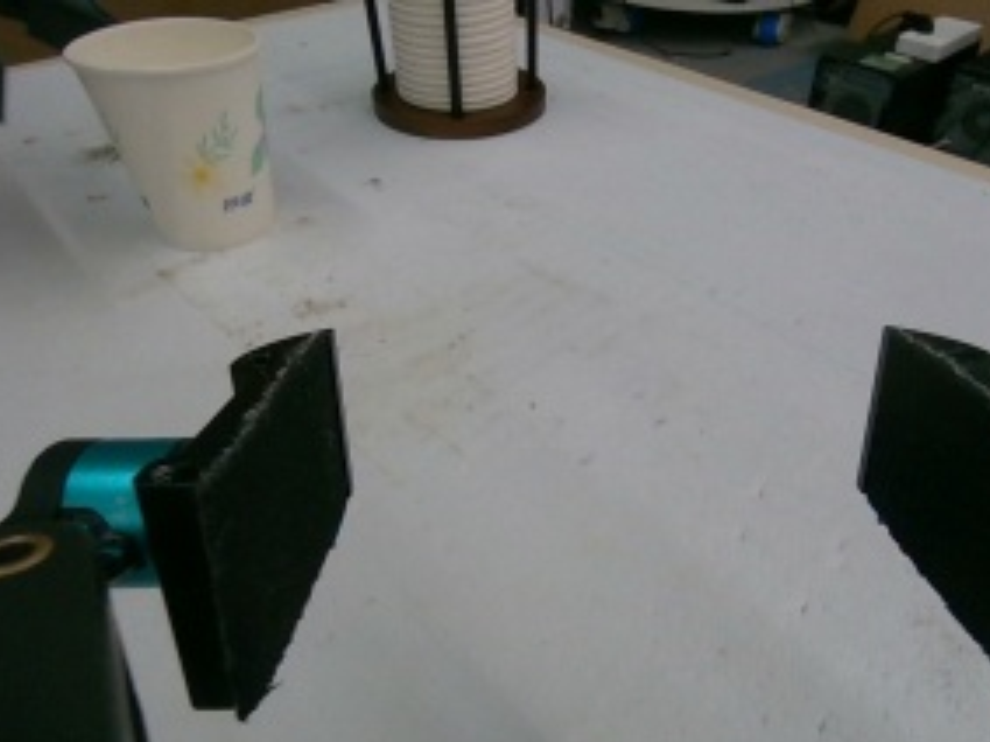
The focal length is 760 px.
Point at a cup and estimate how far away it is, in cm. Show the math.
Pixel: (183, 75)
Edge pixels: (112, 142), (265, 126)
Apparent size = √((265 - 112)² + (142 - 126)²) = 154 px
Actual size ≈ 6.1 cm
Depth = focal length × actual size / apparent size = 760 × 6.1 / 154 = 30.1 cm
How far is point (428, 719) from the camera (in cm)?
18.2
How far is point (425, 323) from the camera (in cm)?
30.1
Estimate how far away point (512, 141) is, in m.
0.44
